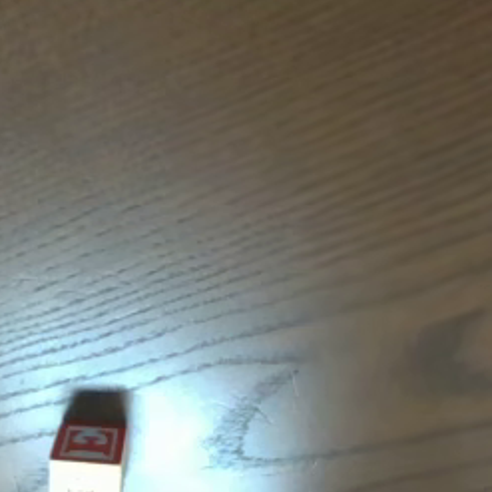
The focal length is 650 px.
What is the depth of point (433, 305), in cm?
26.3
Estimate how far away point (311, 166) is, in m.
0.244
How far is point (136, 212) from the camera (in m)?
0.254
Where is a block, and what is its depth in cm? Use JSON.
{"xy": [88, 455], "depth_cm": 26.8}
